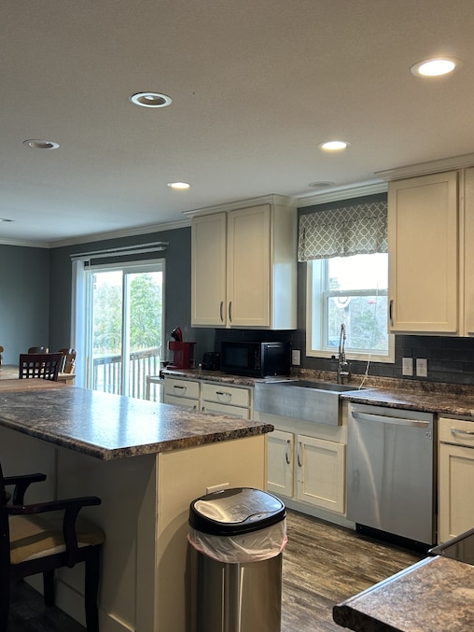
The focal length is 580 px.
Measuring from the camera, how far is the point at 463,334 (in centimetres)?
352

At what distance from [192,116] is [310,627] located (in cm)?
244

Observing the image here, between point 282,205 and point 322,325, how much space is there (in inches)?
40.4

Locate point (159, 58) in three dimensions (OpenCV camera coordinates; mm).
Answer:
(-296, -978, 2211)

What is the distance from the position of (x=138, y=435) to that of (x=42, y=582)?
3.82 ft

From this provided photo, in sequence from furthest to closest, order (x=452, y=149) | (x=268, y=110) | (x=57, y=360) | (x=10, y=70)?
(x=57, y=360), (x=452, y=149), (x=268, y=110), (x=10, y=70)

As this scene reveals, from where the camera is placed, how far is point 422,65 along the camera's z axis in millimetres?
2256

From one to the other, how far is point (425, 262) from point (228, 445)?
1978mm

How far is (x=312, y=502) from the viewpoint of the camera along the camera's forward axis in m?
4.02

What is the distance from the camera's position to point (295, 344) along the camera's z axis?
16.2 feet

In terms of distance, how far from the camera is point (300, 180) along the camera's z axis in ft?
13.8

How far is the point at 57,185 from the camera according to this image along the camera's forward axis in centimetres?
440

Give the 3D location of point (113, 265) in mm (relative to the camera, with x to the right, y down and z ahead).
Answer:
(-1484, -604, 6970)

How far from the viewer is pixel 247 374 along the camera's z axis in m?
4.78

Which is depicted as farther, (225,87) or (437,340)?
(437,340)

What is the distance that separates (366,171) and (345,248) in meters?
0.71

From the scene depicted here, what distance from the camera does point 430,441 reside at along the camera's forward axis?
10.9 feet

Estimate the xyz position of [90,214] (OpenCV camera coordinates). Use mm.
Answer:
(-1430, -989, 5647)

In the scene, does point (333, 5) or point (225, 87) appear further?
point (225, 87)

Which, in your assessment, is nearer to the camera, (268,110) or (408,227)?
(268,110)

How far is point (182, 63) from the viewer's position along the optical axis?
7.38 ft

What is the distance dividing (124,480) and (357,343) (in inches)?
104

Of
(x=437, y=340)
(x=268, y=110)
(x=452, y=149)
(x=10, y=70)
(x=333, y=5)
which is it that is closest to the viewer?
(x=333, y=5)
